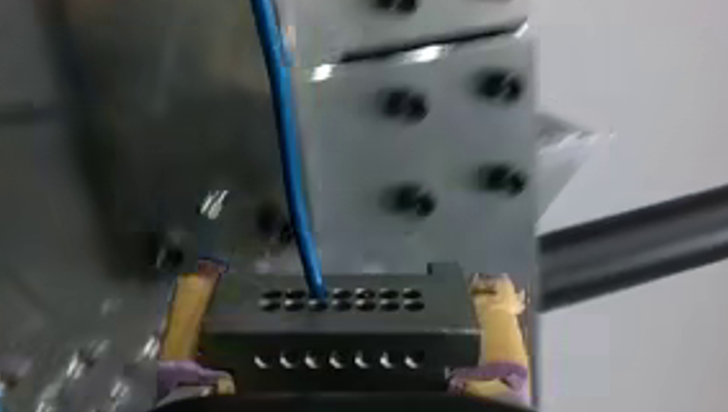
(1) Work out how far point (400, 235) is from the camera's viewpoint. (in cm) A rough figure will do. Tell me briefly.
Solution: Depth: 22 centimeters.
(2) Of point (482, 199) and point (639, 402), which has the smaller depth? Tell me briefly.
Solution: Point (482, 199) is the nearer one.
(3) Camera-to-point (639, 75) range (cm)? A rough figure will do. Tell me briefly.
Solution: Close to 25 centimeters.
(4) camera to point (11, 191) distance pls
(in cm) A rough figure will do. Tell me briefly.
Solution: Point (11, 191) sits about 18 centimeters away.
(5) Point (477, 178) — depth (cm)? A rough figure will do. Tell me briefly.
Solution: Close to 22 centimeters.
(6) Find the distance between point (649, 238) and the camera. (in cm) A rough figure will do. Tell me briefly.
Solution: Its depth is about 27 centimeters.
